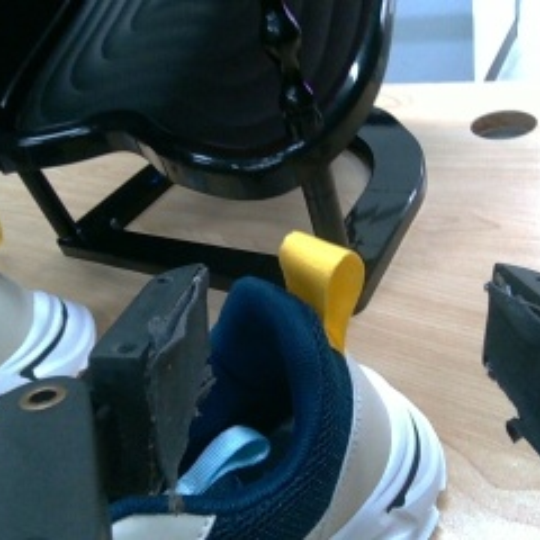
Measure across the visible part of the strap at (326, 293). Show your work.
Actual size ≈ 2.2 cm
Edges: (286, 282), (356, 302)
Apparent size = √((356 - 286)² + (302 - 282)²) = 73 px
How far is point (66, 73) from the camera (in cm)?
34.0
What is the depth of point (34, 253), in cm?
41.2
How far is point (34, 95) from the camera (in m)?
0.346
